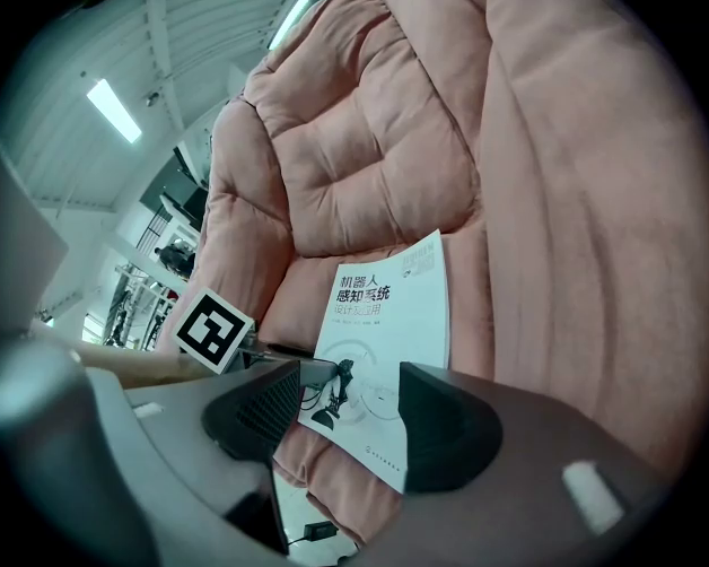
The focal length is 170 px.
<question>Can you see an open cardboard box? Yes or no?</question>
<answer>no</answer>
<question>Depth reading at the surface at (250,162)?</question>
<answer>10.9 inches</answer>
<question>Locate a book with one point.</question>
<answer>(391,307)</answer>
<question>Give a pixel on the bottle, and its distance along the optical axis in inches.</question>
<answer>The camera can't see the bottle from here.</answer>
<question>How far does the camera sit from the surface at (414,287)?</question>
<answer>7.2 inches</answer>
